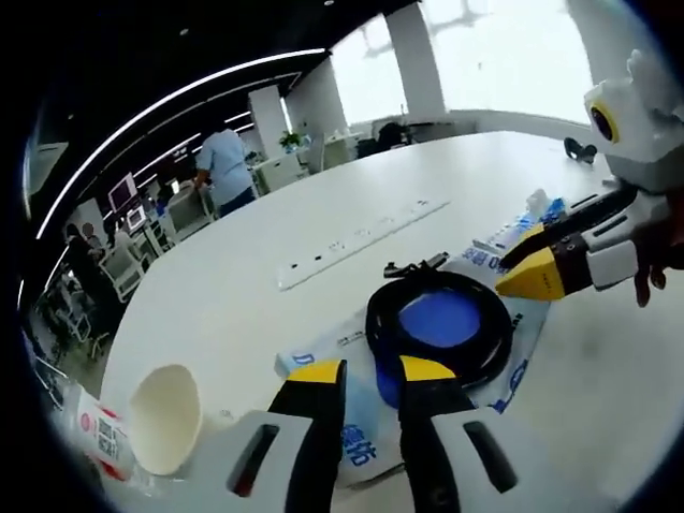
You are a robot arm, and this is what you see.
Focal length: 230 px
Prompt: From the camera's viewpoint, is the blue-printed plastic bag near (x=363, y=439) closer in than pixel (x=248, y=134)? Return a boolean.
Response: True

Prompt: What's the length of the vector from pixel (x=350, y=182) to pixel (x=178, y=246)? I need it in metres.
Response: 0.615

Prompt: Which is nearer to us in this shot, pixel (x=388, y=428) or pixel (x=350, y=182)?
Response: pixel (x=388, y=428)

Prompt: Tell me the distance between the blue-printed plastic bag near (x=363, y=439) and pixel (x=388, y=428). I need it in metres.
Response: 0.016

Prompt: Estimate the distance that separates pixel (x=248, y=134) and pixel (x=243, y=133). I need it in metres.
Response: 0.151

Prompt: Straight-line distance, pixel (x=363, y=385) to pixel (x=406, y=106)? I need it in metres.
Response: 3.306

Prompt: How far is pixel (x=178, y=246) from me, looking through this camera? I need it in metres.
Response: 0.642

